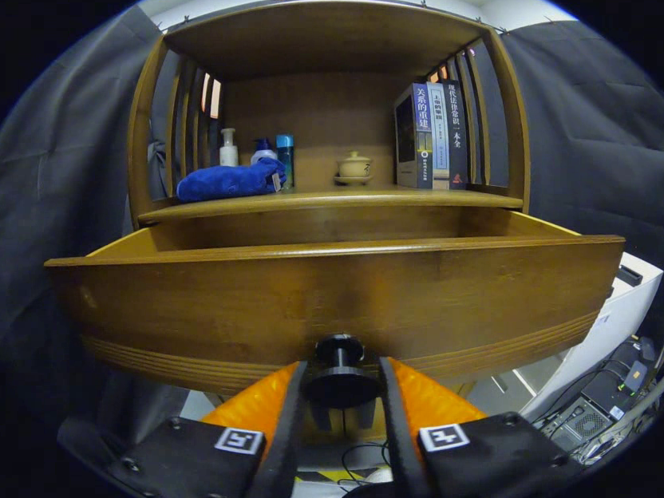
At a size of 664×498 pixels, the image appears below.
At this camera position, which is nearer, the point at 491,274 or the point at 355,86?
the point at 491,274

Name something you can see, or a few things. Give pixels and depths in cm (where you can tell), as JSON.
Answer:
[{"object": "saucer", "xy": [353, 181], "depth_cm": 63.0}, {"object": "wooden drawer", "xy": [337, 299], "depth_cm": 13.6}, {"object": "dark round knob", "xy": [340, 369]}, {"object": "countertop", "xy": [385, 199], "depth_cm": 32.5}, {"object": "folded blue cloth", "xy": [230, 181], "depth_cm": 43.6}]

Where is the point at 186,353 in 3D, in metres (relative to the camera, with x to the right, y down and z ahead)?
(-0.105, 0.083, 0.151)

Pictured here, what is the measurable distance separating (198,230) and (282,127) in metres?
0.457

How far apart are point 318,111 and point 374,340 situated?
28.82 inches

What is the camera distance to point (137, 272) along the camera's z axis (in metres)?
0.132

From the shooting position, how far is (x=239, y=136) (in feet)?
2.214

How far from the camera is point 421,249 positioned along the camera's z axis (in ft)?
0.421

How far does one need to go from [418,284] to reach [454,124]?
0.506 meters

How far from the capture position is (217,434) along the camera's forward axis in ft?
0.192

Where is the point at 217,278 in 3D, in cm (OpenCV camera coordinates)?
(-6.3, 1.8, 13.2)

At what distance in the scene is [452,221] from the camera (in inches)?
16.60

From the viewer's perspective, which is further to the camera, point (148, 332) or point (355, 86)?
point (355, 86)

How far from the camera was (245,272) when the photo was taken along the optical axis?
0.131 metres

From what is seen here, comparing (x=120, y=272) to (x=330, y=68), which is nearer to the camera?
(x=120, y=272)

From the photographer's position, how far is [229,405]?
0.285 feet

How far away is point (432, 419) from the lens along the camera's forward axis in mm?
73
